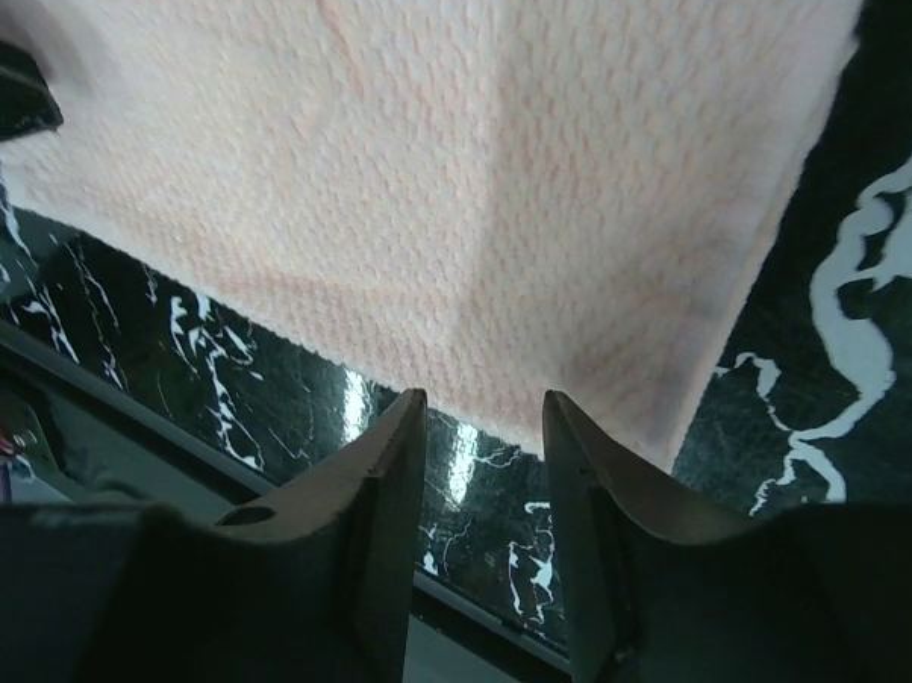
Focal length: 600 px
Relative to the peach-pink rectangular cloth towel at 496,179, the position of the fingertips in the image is lower.
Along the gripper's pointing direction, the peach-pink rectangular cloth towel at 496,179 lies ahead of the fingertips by 3.3 cm.
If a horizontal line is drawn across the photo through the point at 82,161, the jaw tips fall below it.
